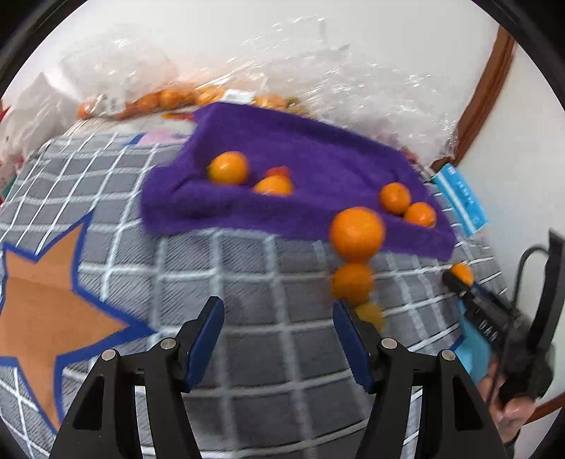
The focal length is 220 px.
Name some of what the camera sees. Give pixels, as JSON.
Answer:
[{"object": "orange star", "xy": [46, 300]}]

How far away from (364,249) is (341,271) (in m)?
0.022

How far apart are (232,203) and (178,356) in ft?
0.356

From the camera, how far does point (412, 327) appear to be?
15.7 cm

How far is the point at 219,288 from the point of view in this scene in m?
0.136

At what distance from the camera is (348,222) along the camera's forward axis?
14.8 centimetres

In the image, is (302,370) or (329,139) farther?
(329,139)

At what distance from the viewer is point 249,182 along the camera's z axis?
20.3cm

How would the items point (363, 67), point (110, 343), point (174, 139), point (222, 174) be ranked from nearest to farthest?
point (110, 343) < point (222, 174) < point (174, 139) < point (363, 67)

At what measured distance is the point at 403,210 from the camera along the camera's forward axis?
0.759 feet

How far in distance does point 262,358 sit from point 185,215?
4.27 inches

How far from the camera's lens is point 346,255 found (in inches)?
6.02

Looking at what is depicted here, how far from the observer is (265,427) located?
0.286 ft

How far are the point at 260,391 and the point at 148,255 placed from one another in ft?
0.375

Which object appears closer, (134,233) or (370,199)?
(134,233)

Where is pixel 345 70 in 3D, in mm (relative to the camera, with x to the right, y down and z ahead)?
(118, -313, 282)

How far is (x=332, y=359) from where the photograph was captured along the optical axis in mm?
125

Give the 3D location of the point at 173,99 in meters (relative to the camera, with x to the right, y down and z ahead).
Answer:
(-0.179, -0.249, 0.275)
